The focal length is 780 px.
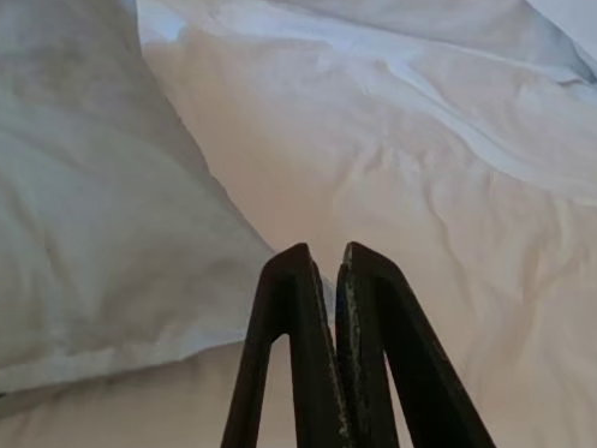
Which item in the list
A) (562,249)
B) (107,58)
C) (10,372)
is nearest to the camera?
(10,372)

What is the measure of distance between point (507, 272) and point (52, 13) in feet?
1.412

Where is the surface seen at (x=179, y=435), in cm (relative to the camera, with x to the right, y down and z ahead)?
(-7.9, 13.8, 49.7)

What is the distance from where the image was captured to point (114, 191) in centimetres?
46.5

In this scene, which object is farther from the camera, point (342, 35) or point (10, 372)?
point (342, 35)

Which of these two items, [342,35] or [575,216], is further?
[342,35]

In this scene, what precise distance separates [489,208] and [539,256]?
0.252ft

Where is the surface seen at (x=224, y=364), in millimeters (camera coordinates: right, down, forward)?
(-54, 99, 542)

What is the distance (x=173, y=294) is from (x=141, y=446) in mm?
109

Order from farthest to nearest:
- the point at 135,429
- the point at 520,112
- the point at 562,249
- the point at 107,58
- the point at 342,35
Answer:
the point at 342,35, the point at 520,112, the point at 562,249, the point at 107,58, the point at 135,429

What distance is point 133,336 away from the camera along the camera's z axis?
1.466 ft

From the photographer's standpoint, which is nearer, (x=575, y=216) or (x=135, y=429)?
(x=135, y=429)

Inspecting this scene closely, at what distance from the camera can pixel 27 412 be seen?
0.494 metres

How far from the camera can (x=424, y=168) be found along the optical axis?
2.633 ft

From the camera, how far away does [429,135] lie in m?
0.859

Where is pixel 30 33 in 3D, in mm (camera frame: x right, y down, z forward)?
(-198, -139, 581)

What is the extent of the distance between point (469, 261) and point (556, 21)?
1.428 ft

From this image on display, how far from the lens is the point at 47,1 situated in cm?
65.3

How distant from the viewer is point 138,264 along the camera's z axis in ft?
1.475

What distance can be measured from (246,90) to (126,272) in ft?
1.581

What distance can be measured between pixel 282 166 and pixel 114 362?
0.373m

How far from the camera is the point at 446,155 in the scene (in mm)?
830

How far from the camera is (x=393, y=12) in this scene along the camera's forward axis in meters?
1.038
